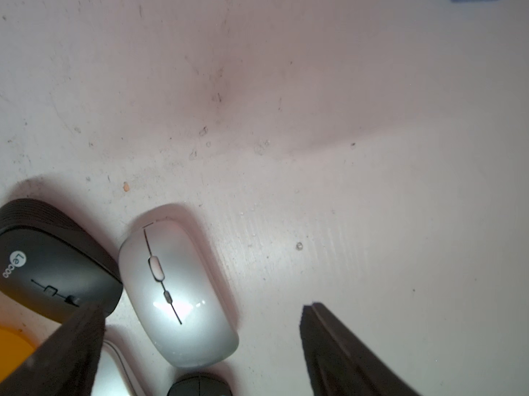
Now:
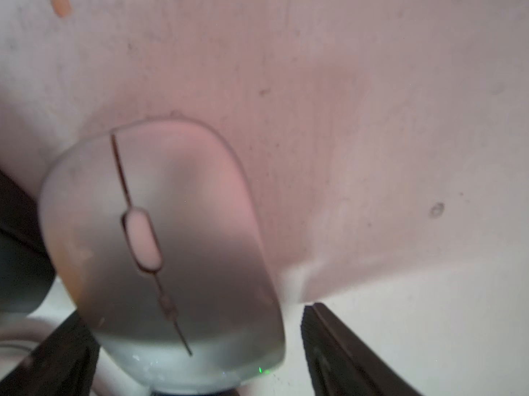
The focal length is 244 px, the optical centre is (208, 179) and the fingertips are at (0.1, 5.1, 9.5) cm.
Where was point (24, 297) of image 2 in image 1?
[109, 301]
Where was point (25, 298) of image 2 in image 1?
[110, 303]
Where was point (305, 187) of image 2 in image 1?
[228, 242]
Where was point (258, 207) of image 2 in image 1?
[204, 254]
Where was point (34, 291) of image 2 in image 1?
[114, 298]
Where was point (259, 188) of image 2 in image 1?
[206, 244]
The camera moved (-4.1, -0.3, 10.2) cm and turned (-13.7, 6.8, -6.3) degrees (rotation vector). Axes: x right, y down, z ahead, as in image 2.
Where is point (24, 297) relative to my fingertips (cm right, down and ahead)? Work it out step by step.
Match in image 1: (109, 301)
Lens distortion: small, but non-square pixels can throw off triangulation
Depth ≈ 7.5 cm
Right of the camera ≈ -5.7 cm
Down from the camera ≈ 3.4 cm
Offset = (right, down, depth) - fingertips = (-5.7, 3.4, 7.5) - (0.1, 5.1, 9.5) = (-5.8, -1.7, -2.0) cm
Would the fingertips close on that exact spot? no
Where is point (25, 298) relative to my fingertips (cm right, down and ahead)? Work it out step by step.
Match in image 1: (110, 303)
Lens distortion: small, but non-square pixels can throw off triangulation
Depth ≈ 7.6 cm
Right of the camera ≈ -5.7 cm
Down from the camera ≈ 3.5 cm
Offset = (right, down, depth) - fingertips = (-5.7, 3.5, 7.6) - (0.1, 5.1, 9.5) = (-5.8, -1.6, -1.9) cm
Would the fingertips close on that exact spot? no
